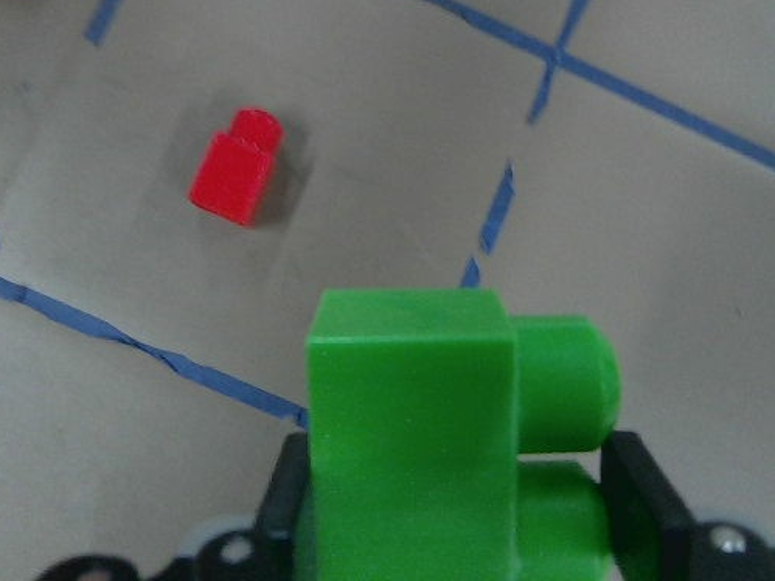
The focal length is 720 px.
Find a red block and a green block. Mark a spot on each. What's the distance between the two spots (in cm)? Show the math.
Red block: pixel (236, 170), depth: about 35.6 cm
Green block: pixel (423, 421), depth: about 12.7 cm
Gap in the image plane: about 10.5 cm
Depth gap = 35.6 - 12.7 = 22.9 cm
Distance = sqrt(gap in the image plane^2 + depth gap^2) = sqrt(10.5^2 + 22.9^2) = 25.2 cm
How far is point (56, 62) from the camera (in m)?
0.384
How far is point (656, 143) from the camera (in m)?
0.418
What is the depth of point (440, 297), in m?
0.147
